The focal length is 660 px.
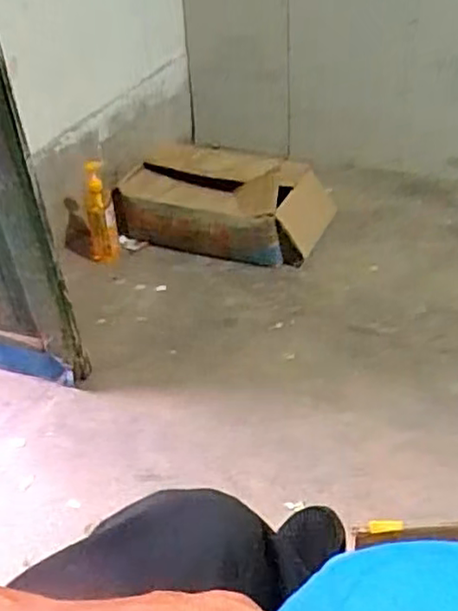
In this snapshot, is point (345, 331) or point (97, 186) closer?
point (345, 331)

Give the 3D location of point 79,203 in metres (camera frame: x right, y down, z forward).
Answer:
(-0.403, -0.267, 1.807)

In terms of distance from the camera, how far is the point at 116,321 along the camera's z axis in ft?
5.296

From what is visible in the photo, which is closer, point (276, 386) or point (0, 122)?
point (0, 122)

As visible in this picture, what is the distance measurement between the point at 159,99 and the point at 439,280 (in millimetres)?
1163

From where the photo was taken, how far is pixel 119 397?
55.26 inches

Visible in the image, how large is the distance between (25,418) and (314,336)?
68.4cm

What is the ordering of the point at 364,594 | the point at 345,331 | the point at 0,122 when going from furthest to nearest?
the point at 345,331 > the point at 0,122 > the point at 364,594

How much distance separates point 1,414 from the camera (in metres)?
1.399

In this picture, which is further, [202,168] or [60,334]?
[202,168]

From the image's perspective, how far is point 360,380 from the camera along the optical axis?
4.660ft

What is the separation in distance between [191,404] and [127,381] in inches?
6.49

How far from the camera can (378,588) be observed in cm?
33.5

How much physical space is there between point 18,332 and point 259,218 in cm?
67.6

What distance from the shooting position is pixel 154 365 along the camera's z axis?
1.487 metres

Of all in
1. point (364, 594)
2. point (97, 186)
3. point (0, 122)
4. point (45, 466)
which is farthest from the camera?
point (97, 186)

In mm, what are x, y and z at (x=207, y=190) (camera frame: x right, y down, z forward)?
(-61, -309, 1863)

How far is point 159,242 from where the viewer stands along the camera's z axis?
1891 millimetres

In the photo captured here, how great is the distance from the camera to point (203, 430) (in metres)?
1.314

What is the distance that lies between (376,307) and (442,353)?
213mm

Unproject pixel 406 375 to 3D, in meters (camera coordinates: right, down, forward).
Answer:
(0.384, 0.154, 1.422)

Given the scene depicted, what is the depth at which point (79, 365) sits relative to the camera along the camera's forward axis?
139.3cm

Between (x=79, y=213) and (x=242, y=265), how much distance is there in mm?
471
